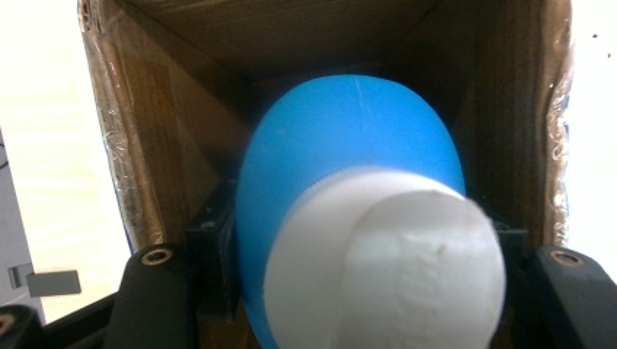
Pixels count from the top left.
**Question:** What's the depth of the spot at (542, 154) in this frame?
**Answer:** 0.06 m.

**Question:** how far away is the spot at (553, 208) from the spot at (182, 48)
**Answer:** 0.10 m.

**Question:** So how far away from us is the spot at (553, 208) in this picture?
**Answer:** 0.06 m.

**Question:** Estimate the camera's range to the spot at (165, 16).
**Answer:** 0.08 m.

